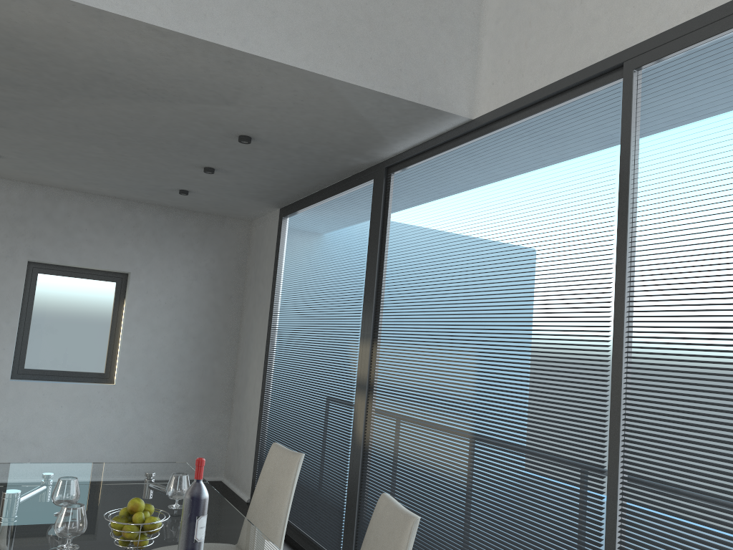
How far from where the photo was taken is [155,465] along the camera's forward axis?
339 cm

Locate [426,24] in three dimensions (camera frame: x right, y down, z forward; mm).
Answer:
(307, -1286, 3263)

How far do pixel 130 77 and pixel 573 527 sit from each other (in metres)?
2.89

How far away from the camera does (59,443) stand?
19.1 ft

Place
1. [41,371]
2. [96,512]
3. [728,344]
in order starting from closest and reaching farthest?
[728,344], [96,512], [41,371]

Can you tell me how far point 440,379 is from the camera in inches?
133

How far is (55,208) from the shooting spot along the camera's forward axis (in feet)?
19.5

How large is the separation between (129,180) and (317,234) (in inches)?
67.2

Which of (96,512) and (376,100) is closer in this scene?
(96,512)

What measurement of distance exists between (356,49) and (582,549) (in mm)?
2379

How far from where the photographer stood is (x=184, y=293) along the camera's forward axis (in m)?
6.44

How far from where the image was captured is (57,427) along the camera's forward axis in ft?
19.1

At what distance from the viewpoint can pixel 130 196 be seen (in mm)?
6053

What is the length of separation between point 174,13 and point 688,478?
2.61 m

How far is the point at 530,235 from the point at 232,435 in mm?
4526

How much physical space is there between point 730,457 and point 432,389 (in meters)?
1.67

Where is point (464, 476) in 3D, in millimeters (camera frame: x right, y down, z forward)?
(467, 962, 3032)

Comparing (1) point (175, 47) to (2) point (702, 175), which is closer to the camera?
(2) point (702, 175)

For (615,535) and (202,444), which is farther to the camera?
(202,444)

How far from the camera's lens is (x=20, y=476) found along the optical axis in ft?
9.54

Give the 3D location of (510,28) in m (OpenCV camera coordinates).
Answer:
(0.72, -1.24, 3.18)

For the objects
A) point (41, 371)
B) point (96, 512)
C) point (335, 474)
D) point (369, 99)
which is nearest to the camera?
point (96, 512)

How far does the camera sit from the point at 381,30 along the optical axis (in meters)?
3.14
